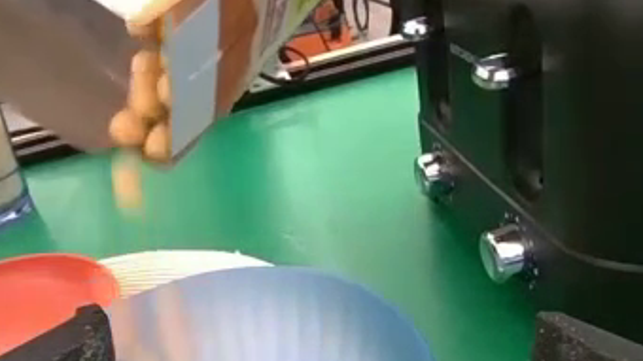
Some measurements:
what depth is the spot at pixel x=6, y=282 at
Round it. Approximately 15 in.
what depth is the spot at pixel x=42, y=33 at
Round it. Approximately 8 in.
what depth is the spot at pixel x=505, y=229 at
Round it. Approximately 12 in.
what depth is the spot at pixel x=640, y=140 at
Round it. Approximately 9 in.
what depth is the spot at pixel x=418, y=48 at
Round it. Approximately 15 in.
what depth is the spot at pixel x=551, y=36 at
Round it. Approximately 10 in.
